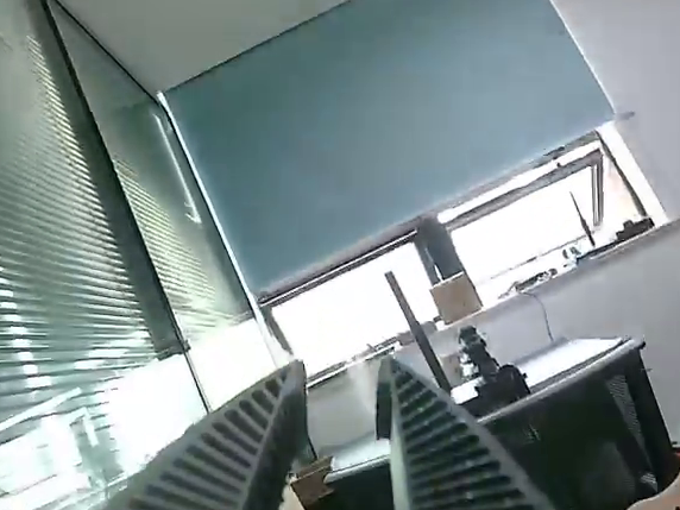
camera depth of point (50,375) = 83 cm.
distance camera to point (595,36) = 220 cm.
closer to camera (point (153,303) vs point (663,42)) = Point (153,303).
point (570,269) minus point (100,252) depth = 102 cm.
